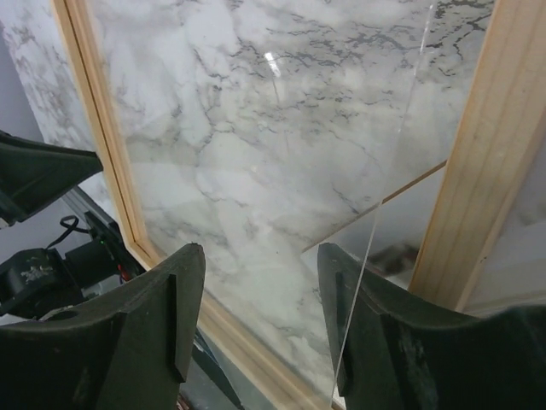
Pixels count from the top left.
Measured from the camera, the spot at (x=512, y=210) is 0.101 meters away.
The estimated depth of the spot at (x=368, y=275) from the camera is 0.102 meters.
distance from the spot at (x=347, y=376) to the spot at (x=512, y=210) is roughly 0.070 meters
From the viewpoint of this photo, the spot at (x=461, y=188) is 0.100 meters away.
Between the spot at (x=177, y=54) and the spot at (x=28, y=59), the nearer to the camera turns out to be the spot at (x=177, y=54).
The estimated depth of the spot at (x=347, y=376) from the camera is 0.092 meters.
